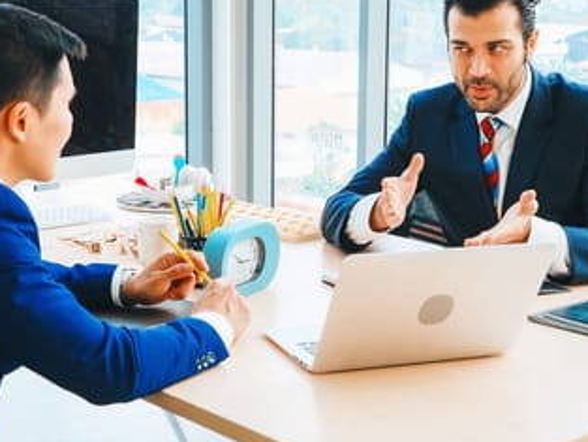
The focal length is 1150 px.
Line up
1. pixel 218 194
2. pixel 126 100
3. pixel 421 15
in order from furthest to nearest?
pixel 421 15
pixel 126 100
pixel 218 194

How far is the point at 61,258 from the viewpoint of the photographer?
7.34 feet

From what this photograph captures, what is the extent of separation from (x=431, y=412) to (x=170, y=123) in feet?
10.6

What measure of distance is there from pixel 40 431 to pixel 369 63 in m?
1.78

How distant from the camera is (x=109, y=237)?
239cm

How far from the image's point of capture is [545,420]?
138 cm

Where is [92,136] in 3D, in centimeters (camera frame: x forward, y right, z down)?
(268, -47, -20)

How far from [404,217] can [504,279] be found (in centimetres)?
84

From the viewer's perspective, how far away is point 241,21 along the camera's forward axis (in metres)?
4.49

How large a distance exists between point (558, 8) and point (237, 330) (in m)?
2.19

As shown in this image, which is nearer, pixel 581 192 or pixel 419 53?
pixel 581 192

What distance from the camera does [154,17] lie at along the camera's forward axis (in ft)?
14.5

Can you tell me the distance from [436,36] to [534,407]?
2.69 m

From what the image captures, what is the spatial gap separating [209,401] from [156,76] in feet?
10.3

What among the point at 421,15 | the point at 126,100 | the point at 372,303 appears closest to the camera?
the point at 372,303

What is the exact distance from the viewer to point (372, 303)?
1.46 meters

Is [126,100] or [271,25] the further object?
[271,25]

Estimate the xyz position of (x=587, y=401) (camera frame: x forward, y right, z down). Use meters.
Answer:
(1.45, 0.37, 0.23)

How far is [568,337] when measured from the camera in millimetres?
1724

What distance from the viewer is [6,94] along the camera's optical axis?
1.52 meters

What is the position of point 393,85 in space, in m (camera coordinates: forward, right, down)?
(4.14, 0.36, -0.49)

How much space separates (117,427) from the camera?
3232 millimetres

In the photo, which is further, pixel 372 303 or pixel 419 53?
pixel 419 53
